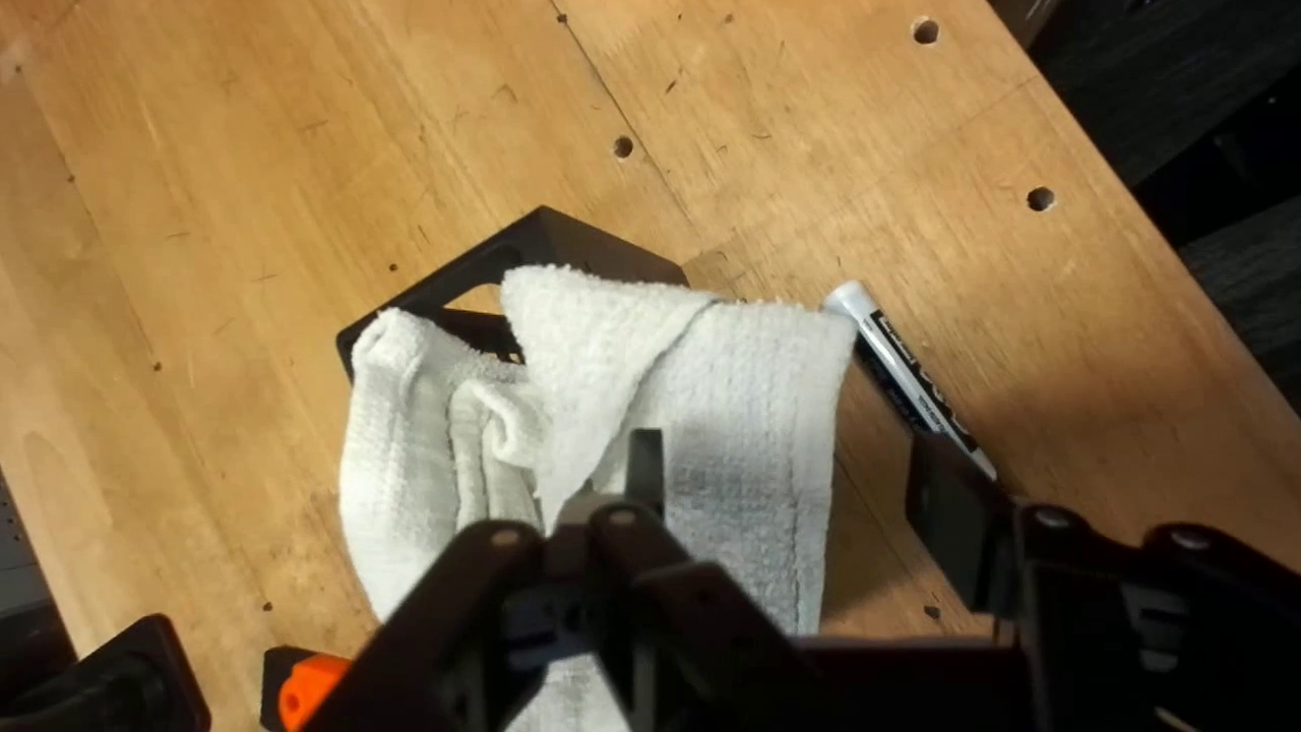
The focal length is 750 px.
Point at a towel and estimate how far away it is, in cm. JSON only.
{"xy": [481, 438], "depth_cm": 23.3}
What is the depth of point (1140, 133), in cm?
102.2
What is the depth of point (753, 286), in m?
0.318
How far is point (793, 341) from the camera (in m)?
0.174
